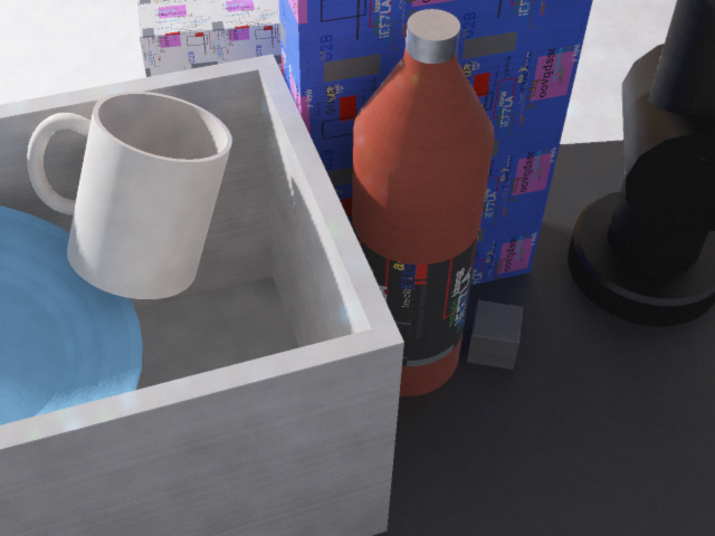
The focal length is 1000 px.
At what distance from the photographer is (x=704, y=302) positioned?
0.80 m

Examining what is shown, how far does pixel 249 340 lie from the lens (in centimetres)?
79.9

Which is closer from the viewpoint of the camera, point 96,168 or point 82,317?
point 96,168

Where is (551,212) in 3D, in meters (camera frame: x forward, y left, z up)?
(0.903, -0.176, 0.050)

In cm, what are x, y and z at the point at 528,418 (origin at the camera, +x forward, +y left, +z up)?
(75.9, -13.1, -11.5)

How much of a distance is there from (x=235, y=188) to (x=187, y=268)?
120 mm

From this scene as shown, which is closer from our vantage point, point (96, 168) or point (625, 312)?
point (96, 168)

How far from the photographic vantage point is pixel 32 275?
2.172 feet

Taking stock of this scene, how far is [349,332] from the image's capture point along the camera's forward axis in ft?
1.95

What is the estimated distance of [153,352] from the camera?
78.9 cm

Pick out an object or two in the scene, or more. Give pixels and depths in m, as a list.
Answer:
- bottle [422, 195]: 0.605 m
- cube [495, 334]: 0.765 m
- mug [139, 192]: 0.598 m

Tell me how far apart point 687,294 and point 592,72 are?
1.34 m

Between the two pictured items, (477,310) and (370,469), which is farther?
(477,310)

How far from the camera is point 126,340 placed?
2.118 ft

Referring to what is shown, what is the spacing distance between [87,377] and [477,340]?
29.6 centimetres

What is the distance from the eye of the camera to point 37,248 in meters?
0.67

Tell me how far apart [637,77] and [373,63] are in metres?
0.23

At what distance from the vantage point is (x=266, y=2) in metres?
0.76
